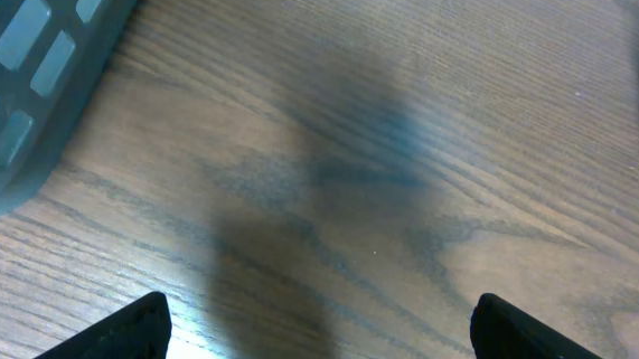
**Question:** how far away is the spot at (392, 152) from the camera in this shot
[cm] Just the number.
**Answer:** 20.9

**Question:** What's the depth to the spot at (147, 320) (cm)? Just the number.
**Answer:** 8.8

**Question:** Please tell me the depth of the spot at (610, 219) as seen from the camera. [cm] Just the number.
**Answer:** 22.3

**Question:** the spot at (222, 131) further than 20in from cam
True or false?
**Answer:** False.

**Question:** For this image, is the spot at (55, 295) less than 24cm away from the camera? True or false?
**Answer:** True.

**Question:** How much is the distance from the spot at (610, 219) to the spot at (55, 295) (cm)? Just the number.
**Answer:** 31.0

